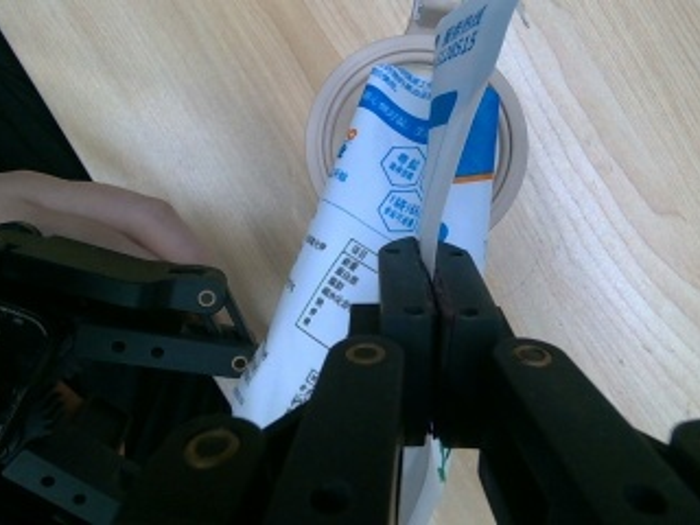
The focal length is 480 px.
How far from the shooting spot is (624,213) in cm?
25.2

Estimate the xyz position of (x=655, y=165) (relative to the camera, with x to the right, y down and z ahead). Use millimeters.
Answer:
(168, -54, 251)

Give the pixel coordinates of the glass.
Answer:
[327, 103]

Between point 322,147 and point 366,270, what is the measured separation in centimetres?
5.2

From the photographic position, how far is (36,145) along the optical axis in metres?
0.31

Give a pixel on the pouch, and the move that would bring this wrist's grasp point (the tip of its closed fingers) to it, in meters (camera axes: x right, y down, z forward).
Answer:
(399,165), offset (-0.001, -0.036, 0.034)

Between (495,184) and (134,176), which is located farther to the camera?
(134,176)

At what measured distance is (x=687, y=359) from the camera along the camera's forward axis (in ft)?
0.83

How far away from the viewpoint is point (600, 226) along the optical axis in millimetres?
253

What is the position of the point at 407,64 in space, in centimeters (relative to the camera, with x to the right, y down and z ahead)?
(2.0, -6.9, 16.5)

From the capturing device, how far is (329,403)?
0.06 m

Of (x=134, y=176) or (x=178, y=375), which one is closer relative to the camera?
(x=134, y=176)

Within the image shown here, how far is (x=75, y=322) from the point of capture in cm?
14.9

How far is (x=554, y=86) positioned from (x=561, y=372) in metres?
0.23

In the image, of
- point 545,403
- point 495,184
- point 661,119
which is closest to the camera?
point 545,403

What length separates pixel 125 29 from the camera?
262mm

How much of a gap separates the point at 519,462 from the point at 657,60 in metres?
0.27

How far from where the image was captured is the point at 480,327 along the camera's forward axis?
7.8 centimetres

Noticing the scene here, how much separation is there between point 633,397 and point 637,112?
158 millimetres
